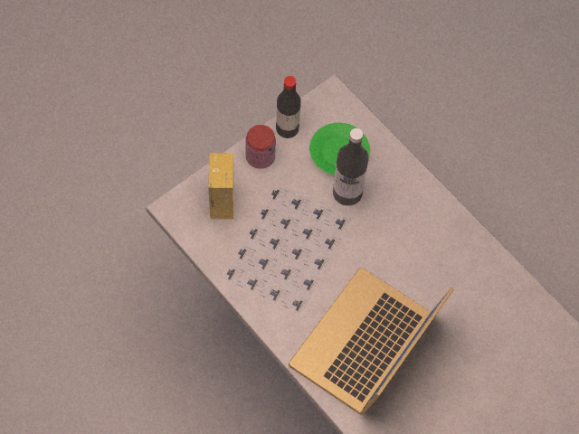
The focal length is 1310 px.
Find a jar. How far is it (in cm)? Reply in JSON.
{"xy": [260, 146], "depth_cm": 324.0}
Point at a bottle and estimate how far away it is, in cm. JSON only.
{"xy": [288, 109], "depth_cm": 324.7}
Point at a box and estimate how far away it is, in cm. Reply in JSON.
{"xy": [221, 185], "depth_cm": 311.5}
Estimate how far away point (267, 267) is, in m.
3.214
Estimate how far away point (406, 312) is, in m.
3.159
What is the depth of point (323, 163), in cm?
333.3
